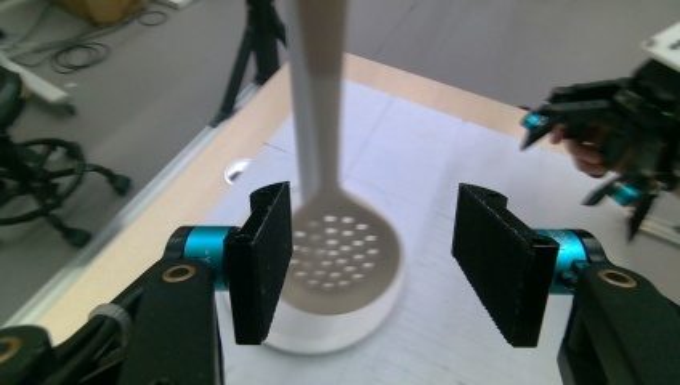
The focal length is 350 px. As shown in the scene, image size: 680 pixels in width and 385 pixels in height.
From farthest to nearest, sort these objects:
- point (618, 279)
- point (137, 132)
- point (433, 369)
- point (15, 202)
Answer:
point (137, 132), point (15, 202), point (433, 369), point (618, 279)

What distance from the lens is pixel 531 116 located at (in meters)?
0.346

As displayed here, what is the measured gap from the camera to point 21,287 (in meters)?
1.006

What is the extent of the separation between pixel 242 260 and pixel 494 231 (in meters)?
0.059

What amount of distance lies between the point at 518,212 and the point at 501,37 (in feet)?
5.880

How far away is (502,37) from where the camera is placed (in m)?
1.896

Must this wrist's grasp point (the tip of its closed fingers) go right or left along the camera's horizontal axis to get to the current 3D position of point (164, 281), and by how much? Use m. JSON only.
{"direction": "left", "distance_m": 0.042}

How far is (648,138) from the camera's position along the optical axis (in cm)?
30.4

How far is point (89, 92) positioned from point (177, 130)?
0.472 m

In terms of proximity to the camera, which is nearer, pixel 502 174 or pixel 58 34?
pixel 502 174

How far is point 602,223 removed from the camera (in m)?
0.465

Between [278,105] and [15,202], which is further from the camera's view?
[15,202]

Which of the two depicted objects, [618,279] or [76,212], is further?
[76,212]

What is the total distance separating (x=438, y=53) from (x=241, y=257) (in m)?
1.921

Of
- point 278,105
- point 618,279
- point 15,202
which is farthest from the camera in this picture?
point 15,202

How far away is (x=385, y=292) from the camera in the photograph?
1.244ft

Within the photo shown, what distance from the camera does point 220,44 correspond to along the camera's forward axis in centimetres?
173.6

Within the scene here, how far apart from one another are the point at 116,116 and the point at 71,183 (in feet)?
1.479

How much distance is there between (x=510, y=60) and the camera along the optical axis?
1.781 meters

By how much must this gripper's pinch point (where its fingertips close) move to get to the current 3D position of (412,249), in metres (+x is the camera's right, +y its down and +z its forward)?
(0.079, 0.062, 0.313)

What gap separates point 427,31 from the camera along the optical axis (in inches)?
74.21

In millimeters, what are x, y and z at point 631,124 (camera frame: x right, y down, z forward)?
(265, -62, 314)

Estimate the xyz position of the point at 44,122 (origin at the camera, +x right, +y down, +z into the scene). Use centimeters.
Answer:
(-117.0, -27.6, 136.3)

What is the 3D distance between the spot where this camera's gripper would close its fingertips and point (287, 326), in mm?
280

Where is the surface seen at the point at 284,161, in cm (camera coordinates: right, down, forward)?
(-7.9, -4.4, 49.5)

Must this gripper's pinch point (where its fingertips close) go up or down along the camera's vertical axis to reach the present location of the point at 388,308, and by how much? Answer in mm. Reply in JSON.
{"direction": "down", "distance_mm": 117}

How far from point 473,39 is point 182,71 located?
1.501m
